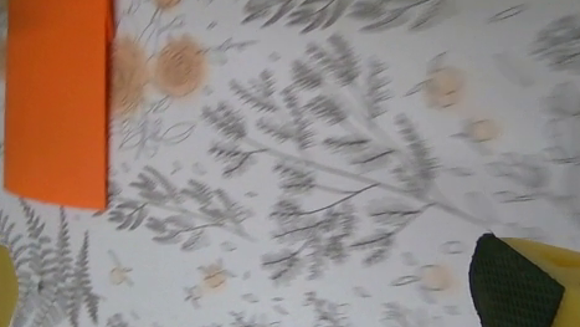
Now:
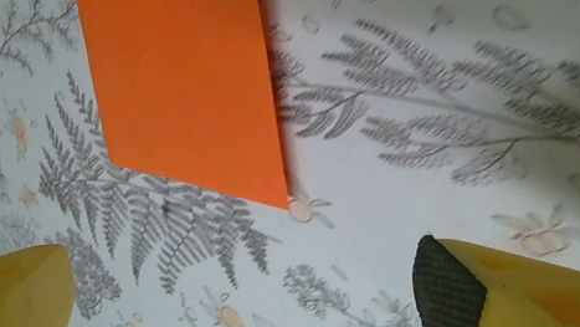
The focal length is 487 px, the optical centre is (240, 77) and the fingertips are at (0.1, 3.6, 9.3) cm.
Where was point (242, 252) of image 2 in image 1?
[84, 311]
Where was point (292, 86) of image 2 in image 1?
[115, 201]
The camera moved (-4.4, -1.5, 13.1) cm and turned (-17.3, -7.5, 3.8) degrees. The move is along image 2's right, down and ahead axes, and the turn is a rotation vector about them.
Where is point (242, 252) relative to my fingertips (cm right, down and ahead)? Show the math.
Match in image 1: (84, 311)
Lens distortion: small
With the camera's turn undone = (84, 311) rotated by (17.3, 7.5, -3.8) degrees = (172, 151)
Parallax in y = 151 − 252 = -101 px
Pixels from centre = 151 − 77 = 74 px
Depth = (focal length × move down − pixels from centre × move ahead) ÷ parallax = (487 × (-1.5) − 74 × 13.1) ÷ (-101) = (-730.5 − 969.4) ÷ (-101) = -1699.9 ÷ (-101) = 16.8 cm
Right of the camera = (x − centre x) × depth ÷ focal length = (242 − 240) × 16.8 ÷ 487 = 0.1 cm
Down from the camera = (y − centre y) × depth ÷ focal length = (252 − 77) × 16.8 ÷ 487 = 6.0 cm
From the fingertips = (right, down, depth) − fingertips = (0.1, 6.0, 16.8) − (0.1, 3.6, 9.3) = (0.0, 2.4, 7.5) cm
Would the fingertips close on that exact spot? no
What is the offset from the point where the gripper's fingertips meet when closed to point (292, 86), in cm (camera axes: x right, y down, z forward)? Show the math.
Match in image 1: (115, 201)
Lens distortion: small
With the camera's turn undone = (115, 201) rotated by (17.3, 7.5, -3.8) degrees = (188, 56)
Parallax in x = 188 − 292 = -104 px
Pixels from centre = 188 − 240 = -52 px
Depth = (focal length × move right − pixels from centre × move ahead) ÷ parallax = (487 × (-4.4) − (-52) × 13.1) ÷ (-104) = (-2142.8 − (-681.2)) ÷ (-104) = -1461.6 ÷ (-104) = 14.1 cm
Right of the camera = (x − centre x) × depth ÷ focal length = (292 − 240) × 14.1 ÷ 487 = 1.5 cm
Down from the camera = (y − centre y) × depth ÷ focal length = (86 − 77) × 14.1 ÷ 487 = 0.3 cm
From the fingertips = (right, down, depth) − fingertips = (1.5, 0.3, 14.1) − (0.1, 3.6, 9.3) = (1.4, -3.3, 4.8) cm
Would the fingertips close on that exact spot? no
